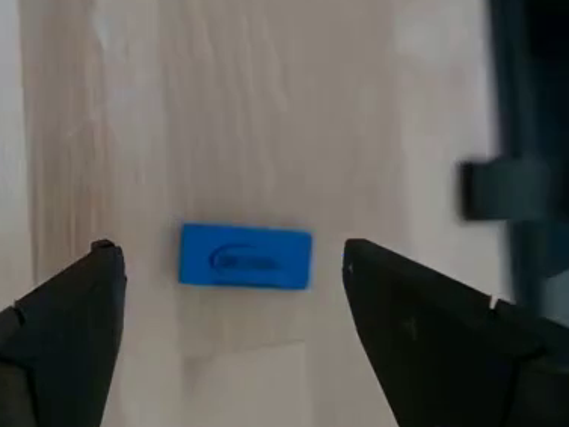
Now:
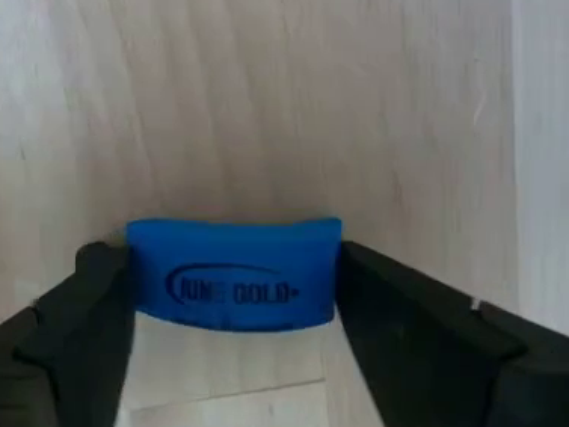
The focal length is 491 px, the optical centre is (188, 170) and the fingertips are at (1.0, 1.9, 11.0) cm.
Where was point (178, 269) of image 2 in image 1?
[219, 249]
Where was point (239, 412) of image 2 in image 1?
[252, 360]
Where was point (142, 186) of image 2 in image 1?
[203, 199]
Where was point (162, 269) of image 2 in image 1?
[206, 250]
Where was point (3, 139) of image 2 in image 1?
[124, 163]
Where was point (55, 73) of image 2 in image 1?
[162, 126]
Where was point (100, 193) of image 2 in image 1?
[179, 201]
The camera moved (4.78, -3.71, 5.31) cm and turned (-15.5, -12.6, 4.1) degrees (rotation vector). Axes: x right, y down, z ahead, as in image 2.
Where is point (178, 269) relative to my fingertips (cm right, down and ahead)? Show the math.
Match in image 1: (219, 249)
Lens distortion: small
Corrected for the turn = (219, 249) rotated by (15.5, 12.6, -4.1) degrees = (332, 109)
Shift in y = 109 - 269 = -160 px
Pixels from centre = 109 - 170 = -61 px
Depth = (focal length · move down - pixels from centre · move ahead) / shift = (491 · (-3.71) - (-61) · 5.31) / (-160) = (-1821.61 - (-323.91)) / (-160) = -1497.7 / (-160) = 9.4 cm
Right of the camera = (x - centre x) · depth / focal length = (178 - 188) · 9.4 / 491 = -0.2 cm
Down from the camera = (y - centre y) · depth / focal length = (269 - 170) · 9.4 / 491 = 1.9 cm
Offset = (right, down, depth) - fingertips = (-0.2, 1.9, 9.4) - (1.0, 1.9, 11.0) = (-1.2, 0.0, -1.6) cm
Between the fingers? yes
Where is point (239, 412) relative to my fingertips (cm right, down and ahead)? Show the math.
Match in image 1: (252, 360)
Lens distortion: small
Corrected for the turn = (252, 360) rotated by (15.5, 12.6, -4.1) degrees = (368, 216)
Shift in y = 216 - 412 = -196 px
Pixels from centre = 216 - 170 = 46 px
Depth = (focal length · move down - pixels from centre · move ahead) / shift = (491 · (-3.71) - 46 · 5.31) / (-196) = (-1821.61 - 244.26) / (-196) = -2065.87 / (-196) = 10.5 cm
Right of the camera = (x - centre x) · depth / focal length = (239 - 188) · 10.5 / 491 = 1.1 cm
Down from the camera = (y - centre y) · depth / focal length = (412 - 170) · 10.5 / 491 = 5.2 cm
Offset = (right, down, depth) - fingertips = (1.1, 5.2, 10.5) - (1.0, 1.9, 11.0) = (0.1, 3.3, -0.5) cm
Between the fingers? no
